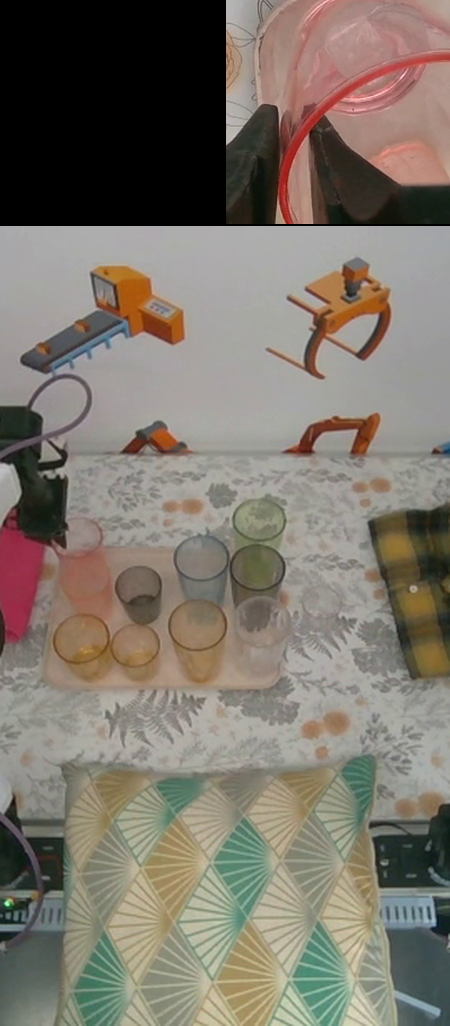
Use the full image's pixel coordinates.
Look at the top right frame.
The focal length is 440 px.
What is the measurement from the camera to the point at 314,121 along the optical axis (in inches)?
4.79

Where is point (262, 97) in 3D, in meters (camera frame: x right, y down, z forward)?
(-0.036, -0.007, 0.212)

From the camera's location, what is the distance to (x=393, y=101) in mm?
221

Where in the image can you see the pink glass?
[417, 117]

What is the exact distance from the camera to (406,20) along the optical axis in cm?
19.8

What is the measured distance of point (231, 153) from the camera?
10.1cm

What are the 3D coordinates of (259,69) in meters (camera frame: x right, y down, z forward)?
(-0.037, -0.020, 0.205)

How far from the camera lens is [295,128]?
12.5cm

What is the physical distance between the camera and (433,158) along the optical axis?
9.36 inches

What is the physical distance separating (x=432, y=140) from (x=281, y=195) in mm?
126

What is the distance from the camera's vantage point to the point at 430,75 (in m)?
0.22

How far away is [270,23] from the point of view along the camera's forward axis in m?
0.19

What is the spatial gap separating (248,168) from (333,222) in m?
0.03

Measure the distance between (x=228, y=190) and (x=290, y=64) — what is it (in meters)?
0.13
